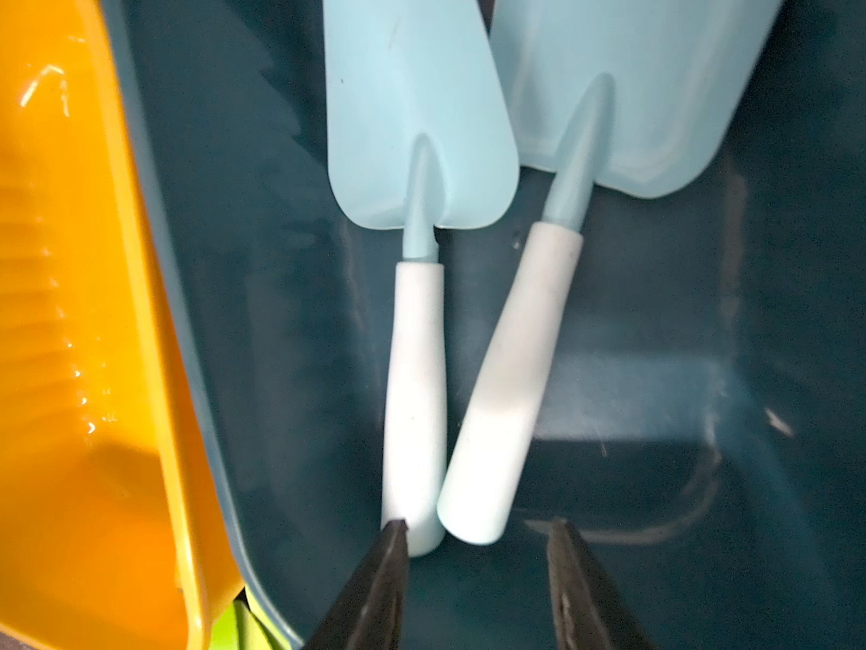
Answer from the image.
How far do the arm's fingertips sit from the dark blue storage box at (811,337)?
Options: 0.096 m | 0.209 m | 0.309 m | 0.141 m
0.096 m
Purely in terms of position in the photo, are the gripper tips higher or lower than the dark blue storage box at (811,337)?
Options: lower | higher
lower
